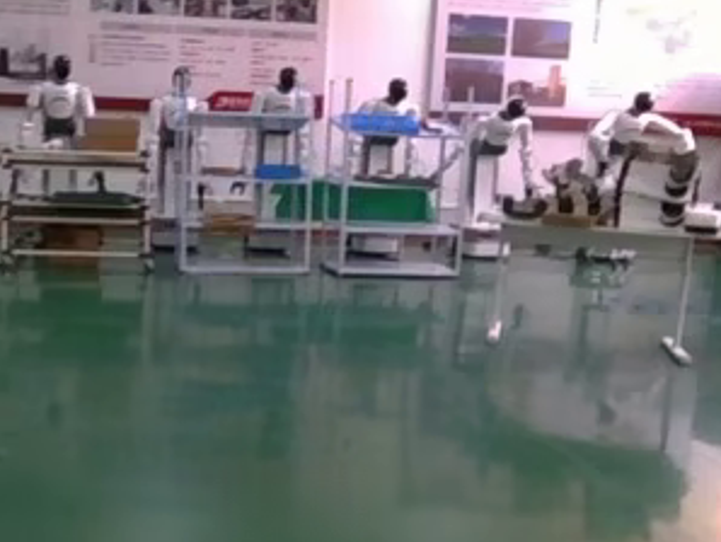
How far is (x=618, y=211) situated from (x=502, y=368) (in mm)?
1091

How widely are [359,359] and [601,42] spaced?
5.167 m

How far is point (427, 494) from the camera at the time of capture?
9.978ft

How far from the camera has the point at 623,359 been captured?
16.147ft

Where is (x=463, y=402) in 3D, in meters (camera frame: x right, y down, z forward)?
(0.409, 0.544, 4.033)

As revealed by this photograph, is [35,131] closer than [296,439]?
No

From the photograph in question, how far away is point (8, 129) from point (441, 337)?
4.411 meters

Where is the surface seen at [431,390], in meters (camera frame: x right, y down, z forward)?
(0.291, 0.511, 4.155)

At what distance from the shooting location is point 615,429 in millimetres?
3832

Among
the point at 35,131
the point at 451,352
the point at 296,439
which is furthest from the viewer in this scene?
the point at 35,131

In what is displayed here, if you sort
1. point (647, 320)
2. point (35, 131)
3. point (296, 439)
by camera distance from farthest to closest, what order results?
point (35, 131)
point (647, 320)
point (296, 439)

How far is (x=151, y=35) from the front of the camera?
307.61 inches

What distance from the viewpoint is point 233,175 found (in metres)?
6.921

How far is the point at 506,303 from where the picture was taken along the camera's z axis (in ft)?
19.958

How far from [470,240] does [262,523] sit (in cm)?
527.1

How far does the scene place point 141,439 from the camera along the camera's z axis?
10.782 feet

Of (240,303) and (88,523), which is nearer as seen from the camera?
(88,523)

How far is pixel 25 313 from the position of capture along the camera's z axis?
196.83 inches

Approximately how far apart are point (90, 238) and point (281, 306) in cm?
195.2

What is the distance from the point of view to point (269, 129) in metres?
7.200

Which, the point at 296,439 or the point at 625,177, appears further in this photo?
the point at 625,177

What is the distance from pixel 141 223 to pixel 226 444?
3683mm

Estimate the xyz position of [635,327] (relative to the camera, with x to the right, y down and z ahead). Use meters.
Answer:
(1.533, 0.324, 5.706)
